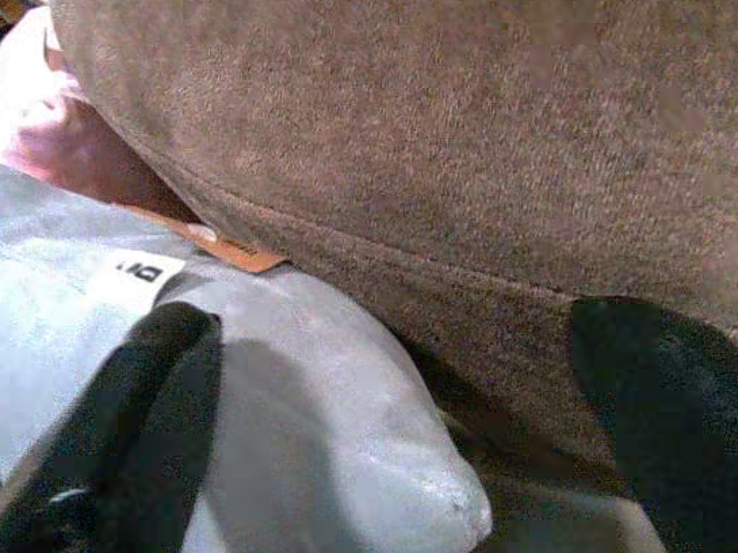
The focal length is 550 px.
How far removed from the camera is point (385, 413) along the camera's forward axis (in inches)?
4.05

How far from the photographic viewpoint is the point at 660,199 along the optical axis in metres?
0.091

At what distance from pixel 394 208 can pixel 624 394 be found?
0.060 meters

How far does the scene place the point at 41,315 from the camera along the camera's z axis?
135 millimetres

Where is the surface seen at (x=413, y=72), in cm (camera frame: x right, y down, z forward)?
(0.9, -4.1, 11.0)

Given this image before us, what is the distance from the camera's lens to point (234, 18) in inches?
5.86

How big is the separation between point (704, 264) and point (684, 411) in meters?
0.032

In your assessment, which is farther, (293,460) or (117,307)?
(117,307)

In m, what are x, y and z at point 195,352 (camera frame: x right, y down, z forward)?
(-0.029, 0.013, 0.091)

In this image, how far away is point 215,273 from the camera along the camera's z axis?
0.139 metres

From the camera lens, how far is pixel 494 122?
0.331ft

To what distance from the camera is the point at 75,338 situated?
127mm

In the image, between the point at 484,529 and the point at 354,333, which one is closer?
the point at 484,529

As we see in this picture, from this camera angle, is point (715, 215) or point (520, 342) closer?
point (715, 215)

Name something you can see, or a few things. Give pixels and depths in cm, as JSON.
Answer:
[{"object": "white tag", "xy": [133, 276], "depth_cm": 13.5}]

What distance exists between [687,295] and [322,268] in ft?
0.295

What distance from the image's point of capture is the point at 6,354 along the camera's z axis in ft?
0.455

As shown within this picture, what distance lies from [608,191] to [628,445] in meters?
0.042
